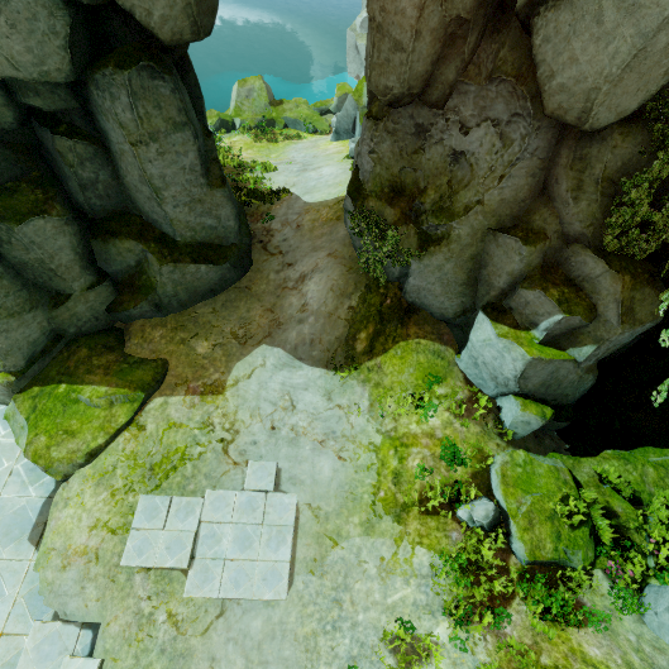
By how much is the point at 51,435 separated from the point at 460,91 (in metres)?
13.7

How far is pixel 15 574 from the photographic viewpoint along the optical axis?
10.3 meters

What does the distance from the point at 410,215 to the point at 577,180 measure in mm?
3948

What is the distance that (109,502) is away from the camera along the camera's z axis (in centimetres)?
1073

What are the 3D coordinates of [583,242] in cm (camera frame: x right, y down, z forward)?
(577, -214, 914)

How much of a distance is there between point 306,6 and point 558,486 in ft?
304

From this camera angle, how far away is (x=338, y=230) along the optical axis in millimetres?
14188

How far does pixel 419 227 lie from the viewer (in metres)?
10.8

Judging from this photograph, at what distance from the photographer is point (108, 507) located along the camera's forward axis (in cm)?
1066

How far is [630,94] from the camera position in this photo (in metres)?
7.20

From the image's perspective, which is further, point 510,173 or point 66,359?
point 66,359

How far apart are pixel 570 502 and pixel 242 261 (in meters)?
12.4

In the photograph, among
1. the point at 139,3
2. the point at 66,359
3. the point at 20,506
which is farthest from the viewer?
the point at 66,359

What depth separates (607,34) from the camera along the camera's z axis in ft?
21.6

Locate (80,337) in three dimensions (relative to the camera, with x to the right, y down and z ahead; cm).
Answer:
(-812, 7, 1328)

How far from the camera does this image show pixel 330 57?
65.4 metres

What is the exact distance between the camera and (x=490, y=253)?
10.2 metres

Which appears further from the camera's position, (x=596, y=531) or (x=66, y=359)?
(x=66, y=359)

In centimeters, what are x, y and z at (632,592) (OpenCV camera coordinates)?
(707, 609, 935)

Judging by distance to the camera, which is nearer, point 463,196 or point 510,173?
point 510,173

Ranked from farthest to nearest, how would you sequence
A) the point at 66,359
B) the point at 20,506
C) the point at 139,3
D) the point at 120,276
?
1. the point at 120,276
2. the point at 66,359
3. the point at 20,506
4. the point at 139,3

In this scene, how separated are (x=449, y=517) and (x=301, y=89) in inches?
2143

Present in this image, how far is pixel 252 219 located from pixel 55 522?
11.7 metres
